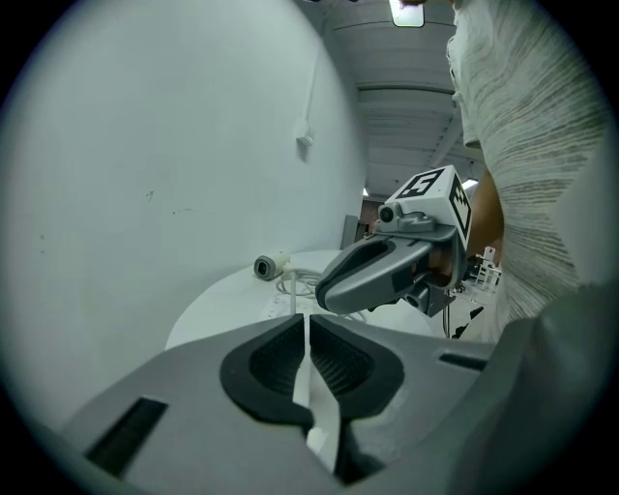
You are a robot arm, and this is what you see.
Between the spot at pixel (220, 172) and the spot at pixel (396, 168), the one lying at greater depth is the spot at pixel (396, 168).
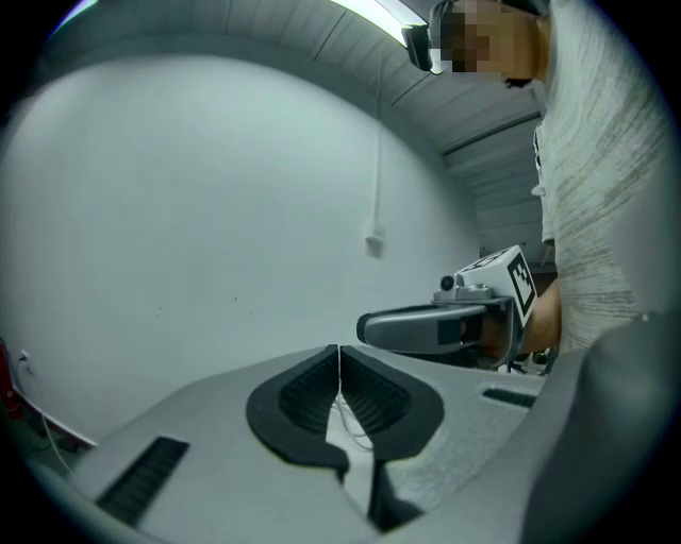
Between the spot at pixel (421, 220) and the spot at pixel (203, 240), the one lying at greater depth is the spot at pixel (421, 220).
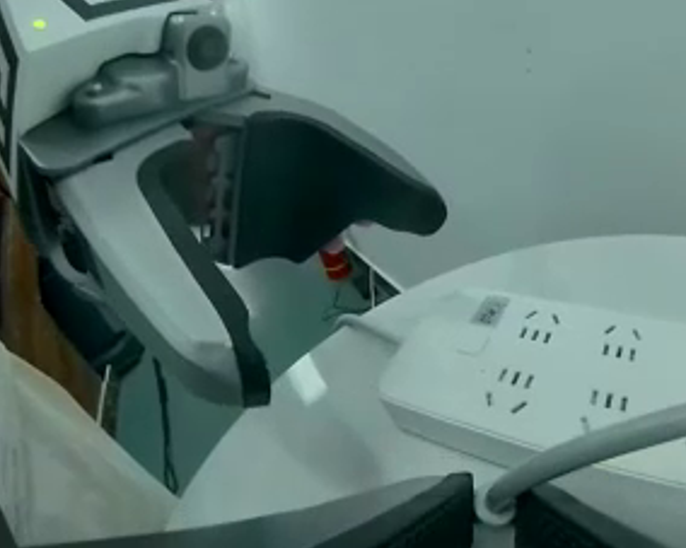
Between the spot at pixel (380, 78) and the spot at pixel (585, 479), the one lying at greater depth is the spot at pixel (380, 78).
